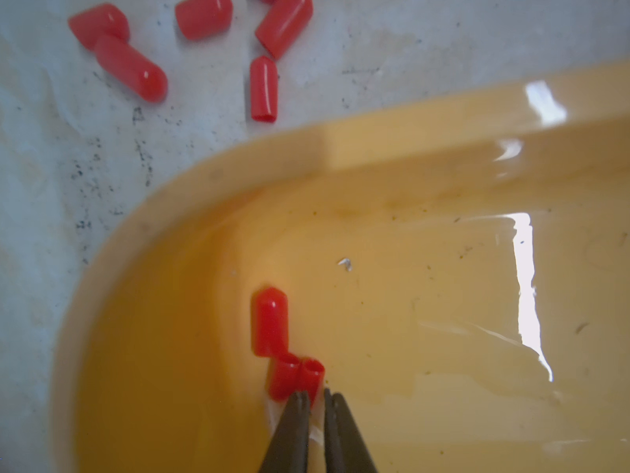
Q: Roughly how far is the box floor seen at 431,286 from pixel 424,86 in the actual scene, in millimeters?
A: 63
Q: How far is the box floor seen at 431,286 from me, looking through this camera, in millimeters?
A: 95
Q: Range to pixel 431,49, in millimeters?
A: 87
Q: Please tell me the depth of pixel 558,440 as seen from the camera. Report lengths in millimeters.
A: 93
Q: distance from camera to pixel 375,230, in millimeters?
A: 95
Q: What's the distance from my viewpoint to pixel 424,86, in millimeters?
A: 88
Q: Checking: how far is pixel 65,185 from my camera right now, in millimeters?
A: 102
